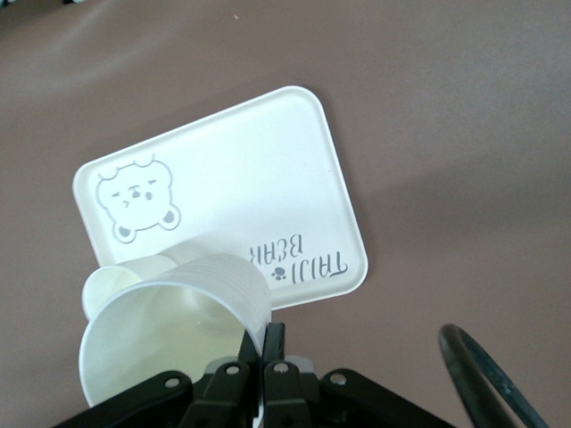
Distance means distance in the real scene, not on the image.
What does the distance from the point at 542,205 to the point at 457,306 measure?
12.6 cm

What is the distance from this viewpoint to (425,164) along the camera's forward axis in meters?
0.339

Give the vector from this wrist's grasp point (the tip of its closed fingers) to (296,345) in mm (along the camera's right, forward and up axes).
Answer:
(21, 230, -89)

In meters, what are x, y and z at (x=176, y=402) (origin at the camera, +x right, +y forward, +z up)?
(-0.034, 0.104, -0.057)

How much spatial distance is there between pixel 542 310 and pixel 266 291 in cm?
29.9

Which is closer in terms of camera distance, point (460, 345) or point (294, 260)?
point (460, 345)

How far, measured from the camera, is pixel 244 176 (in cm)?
37.7

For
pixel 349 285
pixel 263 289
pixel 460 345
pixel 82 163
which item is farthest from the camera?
pixel 82 163

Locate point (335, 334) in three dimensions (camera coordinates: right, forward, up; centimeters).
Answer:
(5.4, 38.2, -13.3)

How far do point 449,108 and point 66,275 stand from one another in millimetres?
494

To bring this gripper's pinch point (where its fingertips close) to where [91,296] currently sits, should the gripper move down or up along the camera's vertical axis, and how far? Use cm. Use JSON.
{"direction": "down", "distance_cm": 2.3}

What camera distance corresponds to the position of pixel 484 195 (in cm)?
33.2

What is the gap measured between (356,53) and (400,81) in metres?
0.051

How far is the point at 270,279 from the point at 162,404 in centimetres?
28.7

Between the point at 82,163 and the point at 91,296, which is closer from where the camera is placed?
the point at 91,296

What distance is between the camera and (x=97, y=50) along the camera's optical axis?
39.4 cm

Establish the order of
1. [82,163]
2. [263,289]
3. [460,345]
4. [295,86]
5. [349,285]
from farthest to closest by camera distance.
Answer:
[82,163], [349,285], [295,86], [263,289], [460,345]

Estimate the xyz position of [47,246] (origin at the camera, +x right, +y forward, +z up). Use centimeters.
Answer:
(-31.4, 44.7, -4.1)

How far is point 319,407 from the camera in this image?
10.6cm

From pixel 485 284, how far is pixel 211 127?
33.0cm

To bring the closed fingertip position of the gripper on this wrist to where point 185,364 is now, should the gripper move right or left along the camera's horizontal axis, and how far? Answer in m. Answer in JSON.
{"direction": "left", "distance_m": 0.047}

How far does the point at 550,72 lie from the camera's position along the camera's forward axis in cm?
30.7

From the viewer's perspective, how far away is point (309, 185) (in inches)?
14.25

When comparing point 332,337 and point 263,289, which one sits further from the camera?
point 332,337

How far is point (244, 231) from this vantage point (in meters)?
0.387

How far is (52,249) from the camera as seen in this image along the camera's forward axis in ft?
1.465

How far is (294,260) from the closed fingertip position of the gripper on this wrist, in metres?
0.215
